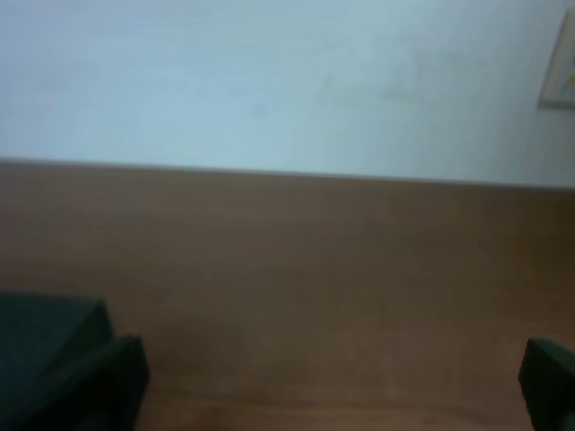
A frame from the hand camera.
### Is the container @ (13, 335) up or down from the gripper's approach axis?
Down.

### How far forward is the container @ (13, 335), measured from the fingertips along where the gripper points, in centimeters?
8.7 cm.

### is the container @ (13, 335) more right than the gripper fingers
No.

